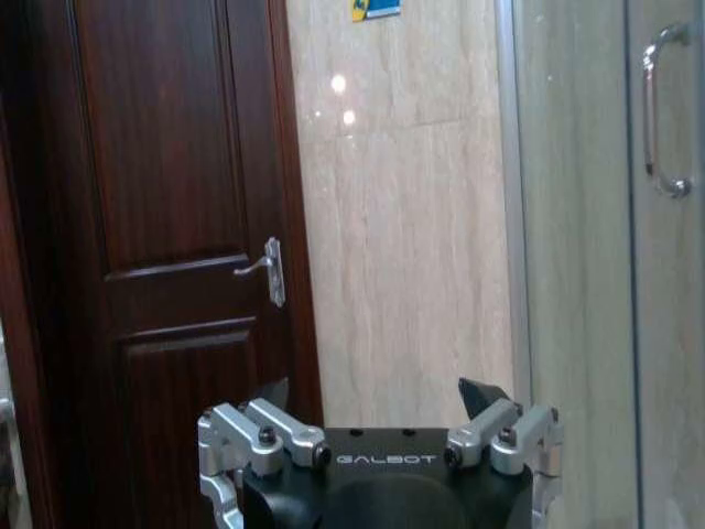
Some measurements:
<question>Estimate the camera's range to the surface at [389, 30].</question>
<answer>91.7 centimetres</answer>
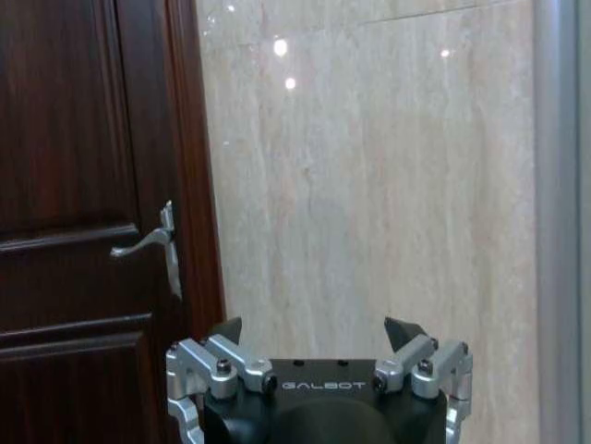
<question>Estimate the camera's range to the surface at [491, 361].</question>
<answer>51.5 centimetres</answer>
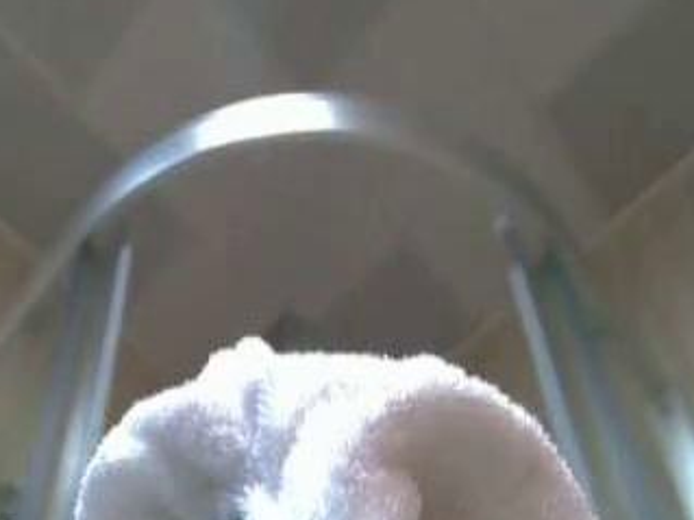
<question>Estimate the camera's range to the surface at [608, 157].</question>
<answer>160.8 centimetres</answer>
